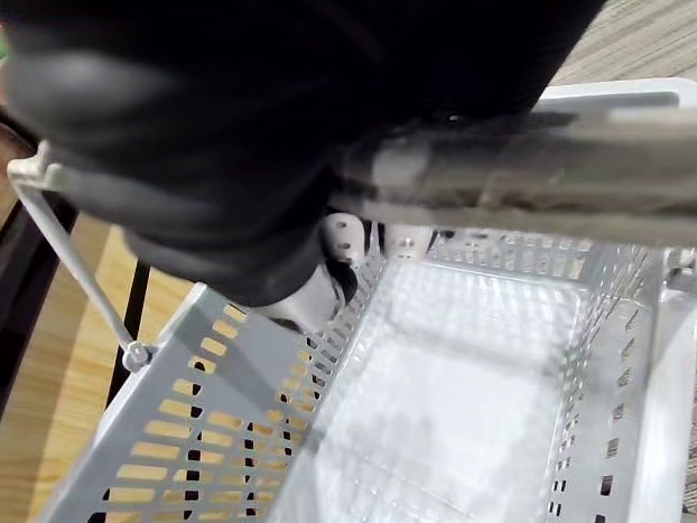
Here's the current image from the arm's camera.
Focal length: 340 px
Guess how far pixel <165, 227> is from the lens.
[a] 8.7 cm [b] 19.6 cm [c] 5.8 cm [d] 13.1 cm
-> c
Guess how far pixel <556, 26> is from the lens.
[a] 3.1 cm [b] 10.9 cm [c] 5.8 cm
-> c
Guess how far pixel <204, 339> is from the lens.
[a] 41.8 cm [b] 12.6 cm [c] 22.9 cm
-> c
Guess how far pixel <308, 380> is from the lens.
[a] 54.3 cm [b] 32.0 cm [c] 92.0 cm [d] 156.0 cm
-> b
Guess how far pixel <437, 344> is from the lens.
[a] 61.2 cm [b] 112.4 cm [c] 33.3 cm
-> c
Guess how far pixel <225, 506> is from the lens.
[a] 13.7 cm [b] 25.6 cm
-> b
